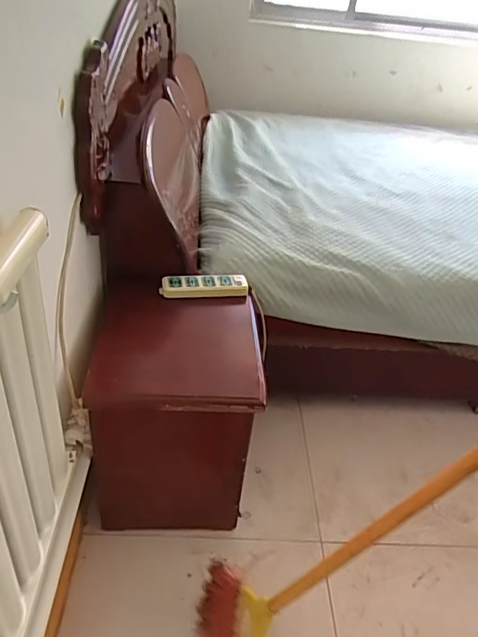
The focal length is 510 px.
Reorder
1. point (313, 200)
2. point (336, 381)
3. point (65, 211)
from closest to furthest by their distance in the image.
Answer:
point (65, 211)
point (336, 381)
point (313, 200)

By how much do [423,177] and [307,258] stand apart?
1.089m

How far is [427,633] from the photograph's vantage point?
1.148 meters

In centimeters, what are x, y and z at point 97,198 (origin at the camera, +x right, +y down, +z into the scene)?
(-32.5, -27.5, 116.8)

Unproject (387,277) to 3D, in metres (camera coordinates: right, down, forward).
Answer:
(0.420, -0.116, 1.437)

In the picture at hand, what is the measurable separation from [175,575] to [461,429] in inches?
37.41

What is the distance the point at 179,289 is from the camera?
130.3cm

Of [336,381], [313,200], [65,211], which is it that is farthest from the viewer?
[313,200]

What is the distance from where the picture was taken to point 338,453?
152.8 centimetres

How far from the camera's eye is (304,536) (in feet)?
4.339

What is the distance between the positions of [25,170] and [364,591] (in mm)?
1194

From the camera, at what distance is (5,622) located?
71.0 centimetres

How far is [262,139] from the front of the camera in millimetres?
2453

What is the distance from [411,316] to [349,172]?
100.2cm

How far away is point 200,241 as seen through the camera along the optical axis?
1.564m

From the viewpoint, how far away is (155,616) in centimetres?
116.2

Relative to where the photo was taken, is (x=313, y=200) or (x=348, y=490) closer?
(x=348, y=490)

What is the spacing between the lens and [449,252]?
1631 millimetres

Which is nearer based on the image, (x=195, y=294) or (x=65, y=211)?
(x=65, y=211)

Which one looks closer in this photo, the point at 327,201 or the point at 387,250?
the point at 387,250

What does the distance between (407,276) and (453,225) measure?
1.721 ft

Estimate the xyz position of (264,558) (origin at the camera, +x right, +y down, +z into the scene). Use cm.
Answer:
(5.4, 50.2, 106.6)

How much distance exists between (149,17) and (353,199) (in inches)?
45.26
